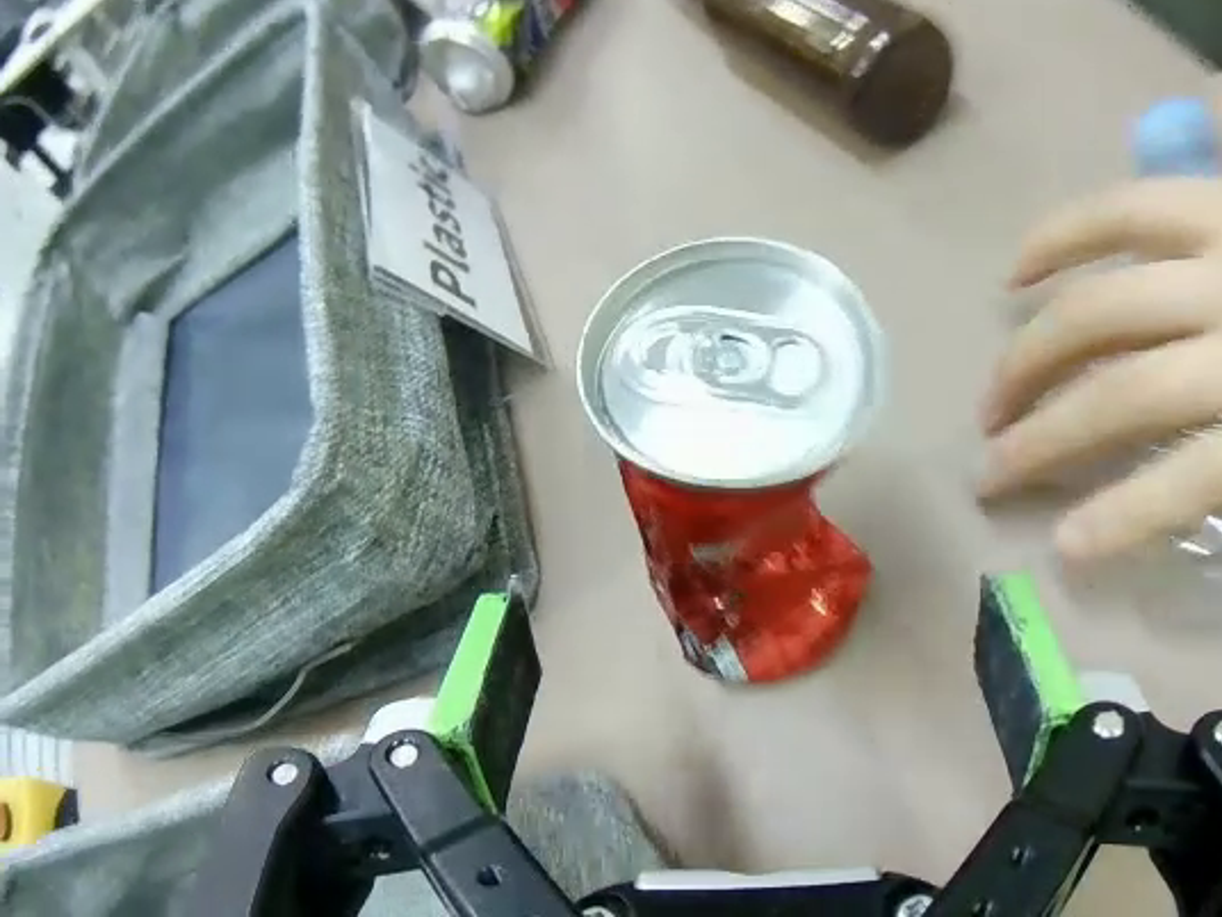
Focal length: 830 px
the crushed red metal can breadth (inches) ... 2
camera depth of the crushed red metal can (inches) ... 6
